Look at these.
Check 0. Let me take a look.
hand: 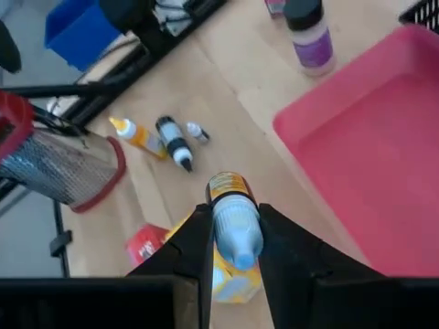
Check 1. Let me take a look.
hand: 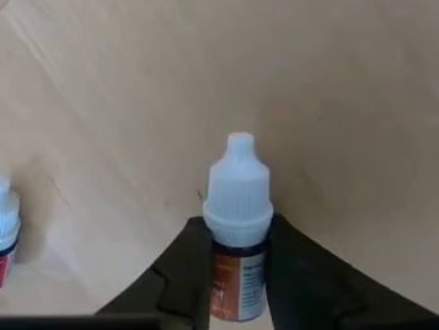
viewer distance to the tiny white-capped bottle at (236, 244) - 0.096 meters
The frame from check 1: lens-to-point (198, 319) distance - 0.062 meters
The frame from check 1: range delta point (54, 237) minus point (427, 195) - 0.045 meters
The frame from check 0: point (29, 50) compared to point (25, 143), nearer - point (25, 143)
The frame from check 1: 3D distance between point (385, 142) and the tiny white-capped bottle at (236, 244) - 0.040 meters
